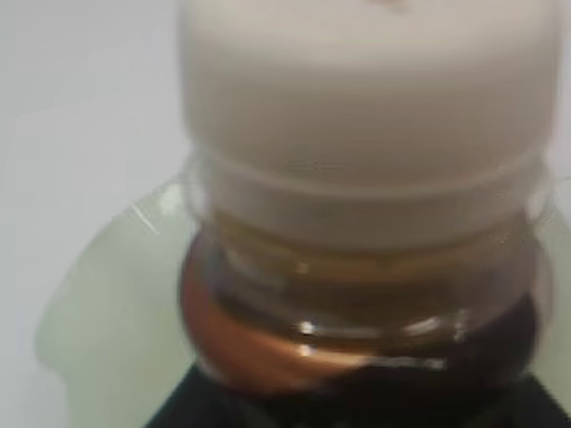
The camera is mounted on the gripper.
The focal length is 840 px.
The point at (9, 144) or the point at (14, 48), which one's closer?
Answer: The point at (9, 144).
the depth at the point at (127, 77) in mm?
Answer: Approx. 611 mm.
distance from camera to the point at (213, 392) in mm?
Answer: Approx. 101 mm.
